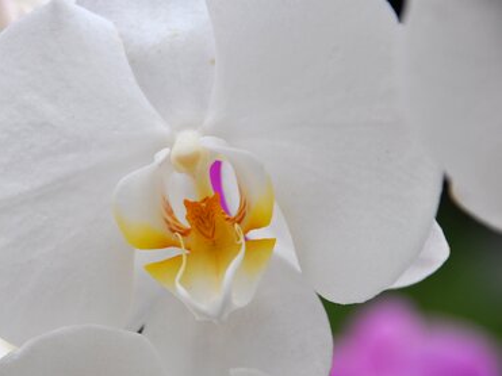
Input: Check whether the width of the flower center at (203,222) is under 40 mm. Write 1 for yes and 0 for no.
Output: 1
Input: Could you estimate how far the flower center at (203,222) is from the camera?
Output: Looks like 297 mm.
